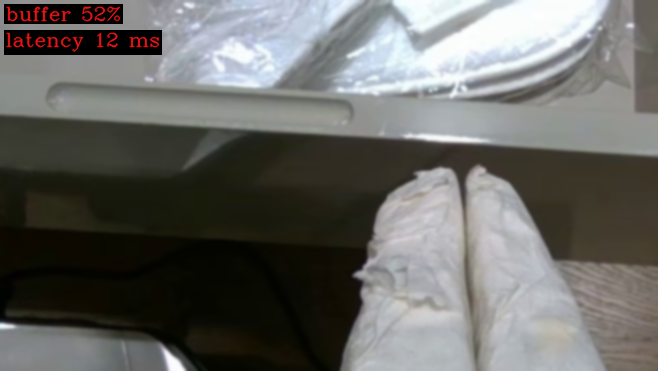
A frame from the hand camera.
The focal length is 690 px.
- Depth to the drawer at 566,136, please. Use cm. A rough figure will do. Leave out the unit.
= 26
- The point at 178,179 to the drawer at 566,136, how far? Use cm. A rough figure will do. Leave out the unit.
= 19
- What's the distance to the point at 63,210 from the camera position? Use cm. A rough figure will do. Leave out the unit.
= 42
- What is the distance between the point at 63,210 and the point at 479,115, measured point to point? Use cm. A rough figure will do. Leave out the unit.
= 27
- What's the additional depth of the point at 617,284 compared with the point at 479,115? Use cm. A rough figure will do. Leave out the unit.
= 54
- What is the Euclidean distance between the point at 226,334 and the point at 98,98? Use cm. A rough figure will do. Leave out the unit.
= 60
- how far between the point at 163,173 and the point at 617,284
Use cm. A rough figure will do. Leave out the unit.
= 66
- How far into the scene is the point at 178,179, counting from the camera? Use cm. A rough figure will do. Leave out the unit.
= 35
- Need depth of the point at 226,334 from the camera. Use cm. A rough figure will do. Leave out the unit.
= 84
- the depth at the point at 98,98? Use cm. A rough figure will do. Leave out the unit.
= 29
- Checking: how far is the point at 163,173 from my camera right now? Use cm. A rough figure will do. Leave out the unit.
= 34
